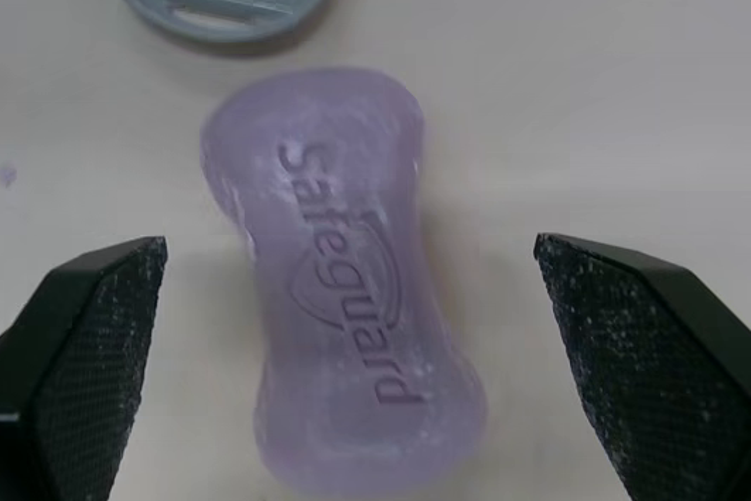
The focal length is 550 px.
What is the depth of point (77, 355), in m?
0.07
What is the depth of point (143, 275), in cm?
9.1
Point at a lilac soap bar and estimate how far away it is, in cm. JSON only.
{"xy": [372, 402], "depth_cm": 9.7}
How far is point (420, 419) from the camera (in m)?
0.10
